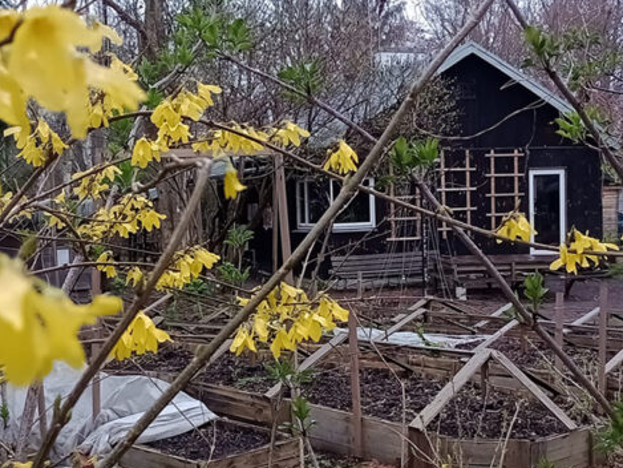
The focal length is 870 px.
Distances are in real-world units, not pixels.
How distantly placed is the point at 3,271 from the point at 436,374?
675 centimetres

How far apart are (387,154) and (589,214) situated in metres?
15.7

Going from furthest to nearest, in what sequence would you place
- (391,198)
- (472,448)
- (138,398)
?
(138,398), (472,448), (391,198)

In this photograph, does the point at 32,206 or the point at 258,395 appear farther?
the point at 258,395

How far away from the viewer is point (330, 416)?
6213 millimetres

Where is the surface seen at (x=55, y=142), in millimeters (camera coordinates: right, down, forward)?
(-765, -272, 2677)

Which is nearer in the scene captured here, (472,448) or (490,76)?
(472,448)

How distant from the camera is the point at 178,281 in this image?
2.88m

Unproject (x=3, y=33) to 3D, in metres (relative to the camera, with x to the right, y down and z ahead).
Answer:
(-0.25, -0.16, 0.72)

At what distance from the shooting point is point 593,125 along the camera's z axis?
90.4 inches

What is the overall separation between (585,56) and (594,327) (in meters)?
5.93

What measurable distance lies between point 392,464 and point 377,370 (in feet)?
5.94

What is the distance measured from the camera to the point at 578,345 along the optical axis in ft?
27.4

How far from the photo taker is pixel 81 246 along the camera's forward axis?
8.42ft

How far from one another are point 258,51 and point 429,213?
13.0 m

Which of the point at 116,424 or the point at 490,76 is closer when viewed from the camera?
the point at 116,424

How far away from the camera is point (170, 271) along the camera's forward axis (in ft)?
9.37

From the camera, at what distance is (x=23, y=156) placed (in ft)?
9.50

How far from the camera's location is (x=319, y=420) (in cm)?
629

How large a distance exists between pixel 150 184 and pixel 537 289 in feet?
3.36

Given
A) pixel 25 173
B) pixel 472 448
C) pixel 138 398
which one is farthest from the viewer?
pixel 25 173

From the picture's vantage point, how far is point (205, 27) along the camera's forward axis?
269 centimetres

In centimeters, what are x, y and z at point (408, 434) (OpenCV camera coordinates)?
(63, 130, 560)
